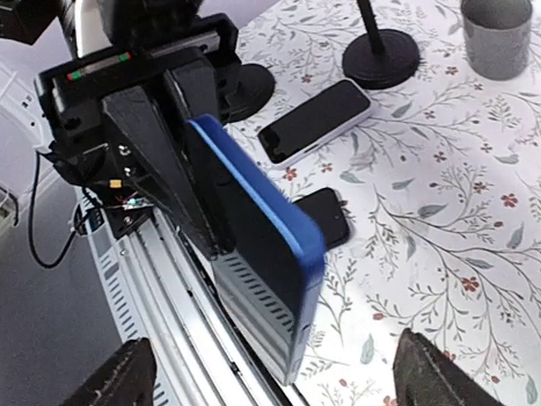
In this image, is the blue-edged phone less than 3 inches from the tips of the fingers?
yes

